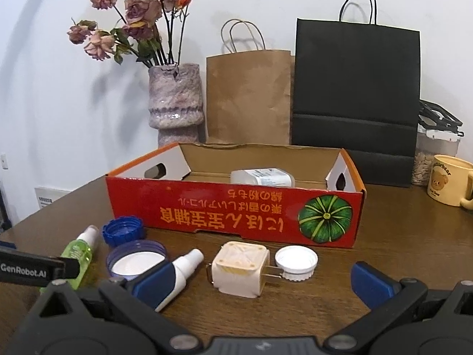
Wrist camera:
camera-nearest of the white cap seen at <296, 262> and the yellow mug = the white cap
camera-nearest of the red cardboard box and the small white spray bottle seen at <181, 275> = the small white spray bottle
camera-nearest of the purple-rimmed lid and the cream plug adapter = the cream plug adapter
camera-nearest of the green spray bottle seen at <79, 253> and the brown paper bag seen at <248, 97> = the green spray bottle
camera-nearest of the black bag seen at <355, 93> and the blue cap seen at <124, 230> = the blue cap
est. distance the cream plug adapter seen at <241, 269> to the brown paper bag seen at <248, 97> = 44.5 centimetres
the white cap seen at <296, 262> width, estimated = 4.0 centimetres
